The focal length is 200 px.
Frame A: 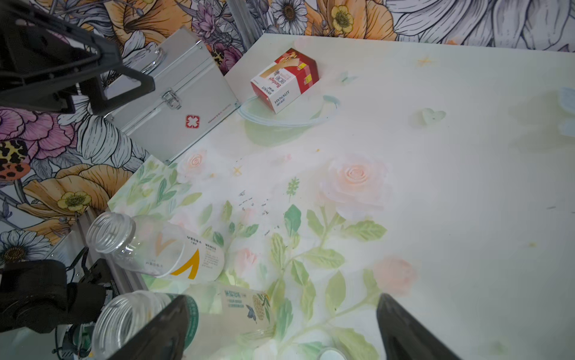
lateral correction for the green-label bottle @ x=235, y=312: left
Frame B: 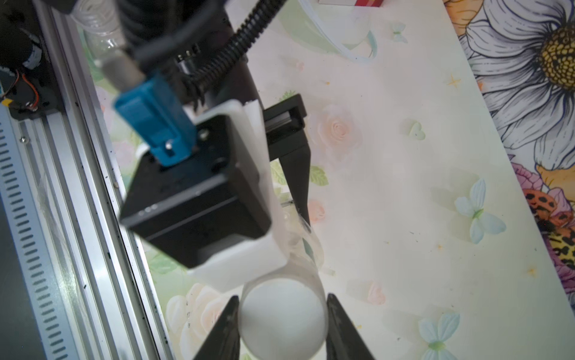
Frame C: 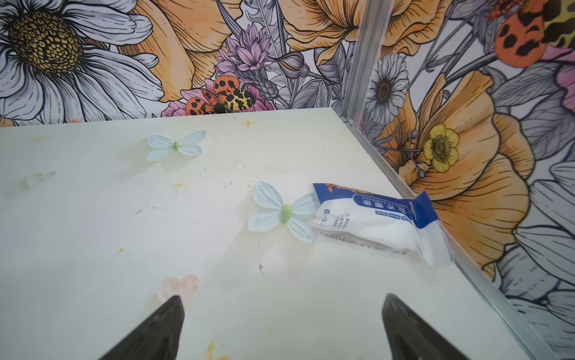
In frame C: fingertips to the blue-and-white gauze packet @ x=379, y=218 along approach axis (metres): 0.108
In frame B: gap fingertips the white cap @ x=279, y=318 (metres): 0.014
